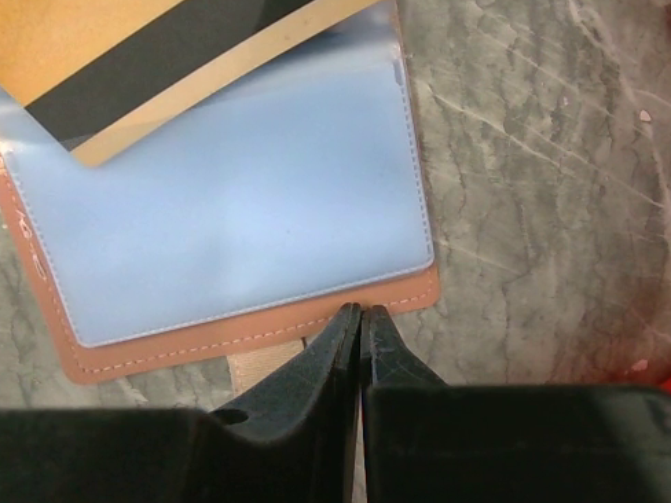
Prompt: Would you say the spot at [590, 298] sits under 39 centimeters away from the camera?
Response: Yes

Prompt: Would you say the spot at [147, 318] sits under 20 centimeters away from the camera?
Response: Yes

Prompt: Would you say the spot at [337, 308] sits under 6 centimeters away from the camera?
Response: No

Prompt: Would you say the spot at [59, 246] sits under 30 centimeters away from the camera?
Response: Yes

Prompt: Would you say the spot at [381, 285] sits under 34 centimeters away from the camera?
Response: Yes

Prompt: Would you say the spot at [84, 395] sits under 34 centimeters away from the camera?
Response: Yes

